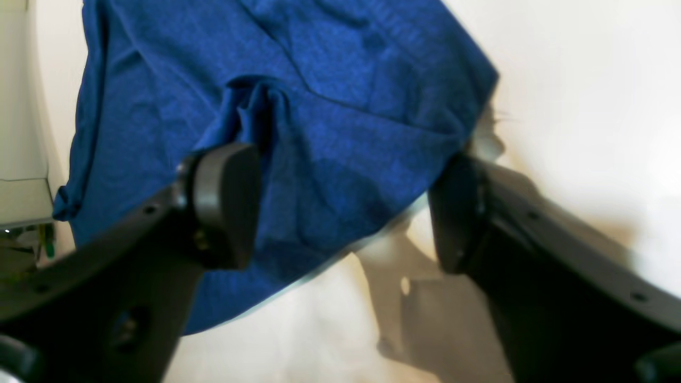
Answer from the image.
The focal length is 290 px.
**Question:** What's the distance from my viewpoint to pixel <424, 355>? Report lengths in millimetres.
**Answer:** 127 millimetres

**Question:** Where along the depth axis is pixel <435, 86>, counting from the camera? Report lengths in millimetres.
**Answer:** 104 millimetres

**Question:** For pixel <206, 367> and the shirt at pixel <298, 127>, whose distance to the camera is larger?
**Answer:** Pixel <206, 367>

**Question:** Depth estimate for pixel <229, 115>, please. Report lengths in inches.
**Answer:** 5.3 inches

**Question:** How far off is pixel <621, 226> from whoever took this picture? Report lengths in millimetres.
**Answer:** 82 millimetres

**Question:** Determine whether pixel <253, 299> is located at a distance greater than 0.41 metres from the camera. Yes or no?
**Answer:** No

